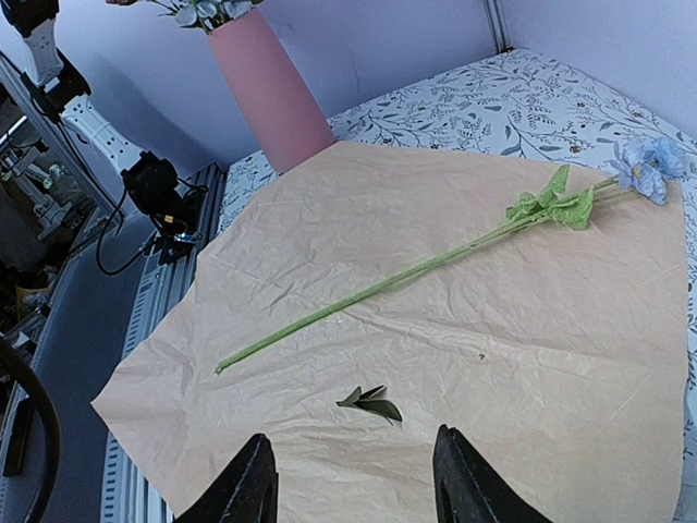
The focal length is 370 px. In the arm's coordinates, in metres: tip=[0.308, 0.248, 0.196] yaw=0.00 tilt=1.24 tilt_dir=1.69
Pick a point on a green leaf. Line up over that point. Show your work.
Green leaf: pixel (354, 397)
Going straight down, the gripper lands at: (444, 505)
Offset right in the picture: about -0.061 m
Offset up in the picture: about 0.095 m
Picture right, in the arm's axes = (cos(yaw), sin(yaw)) = (cos(0.00), sin(0.00)) = (1.000, 0.000)
Picture up, in the arm's axes = (-sin(yaw), cos(yaw)) = (0.000, 1.000)
Move = offset right * picture right + offset up * picture up = -0.061 * (1.000, 0.000) + 0.095 * (0.000, 1.000) = (-0.061, 0.095) m
Target = tip + move = (0.308, 0.248) + (-0.061, 0.095) = (0.247, 0.343) m
Length of the move = sqrt((-0.061)^2 + 0.095^2) = 0.113 m
Lined up before the move (within 0.02 m)? 0.113 >= 0.02, so no
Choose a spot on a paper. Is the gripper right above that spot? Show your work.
Paper: pixel (540, 345)
Going straight down, the gripper lands at: (444, 505)
Offset right in the picture: about 0.096 m
Offset up in the picture: about 0.108 m
Picture right, in the arm's axes = (cos(yaw), sin(yaw)) = (cos(0.00), sin(0.00)) = (1.000, 0.000)
Picture up, in the arm's axes = (-sin(yaw), cos(yaw)) = (0.000, 1.000)
Move = offset right * picture right + offset up * picture up = 0.096 * (1.000, 0.000) + 0.108 * (0.000, 1.000) = (0.096, 0.108) m
Target = tip + move = (0.308, 0.248) + (0.096, 0.108) = (0.404, 0.356) m
Length of the move = sqrt(0.096^2 + 0.108^2) = 0.144 m
Lined up (within 0.02 m)? 0.144 >= 0.02, so no
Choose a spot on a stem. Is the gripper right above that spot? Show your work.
Stem: pixel (512, 228)
Going straight down, the gripper lands at: (444, 505)
Offset right in the picture: about 0.111 m
Offset up in the picture: about 0.235 m
Picture right, in the arm's axes = (cos(yaw), sin(yaw)) = (cos(0.00), sin(0.00)) = (1.000, 0.000)
Picture up, in the arm's axes = (-sin(yaw), cos(yaw)) = (0.000, 1.000)
Move = offset right * picture right + offset up * picture up = 0.111 * (1.000, 0.000) + 0.235 * (0.000, 1.000) = (0.111, 0.235) m
Target = tip + move = (0.308, 0.248) + (0.111, 0.235) = (0.419, 0.483) m
Length of the move = sqrt(0.111^2 + 0.235^2) = 0.260 m
Lined up (within 0.02 m)? 0.260 >= 0.02, so no
